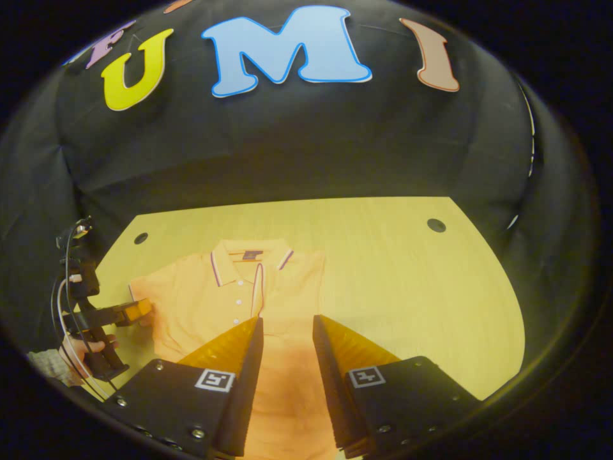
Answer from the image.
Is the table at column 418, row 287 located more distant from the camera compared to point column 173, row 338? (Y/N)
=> Y
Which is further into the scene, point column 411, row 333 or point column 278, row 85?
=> point column 278, row 85
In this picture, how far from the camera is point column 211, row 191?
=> about 22.2 inches
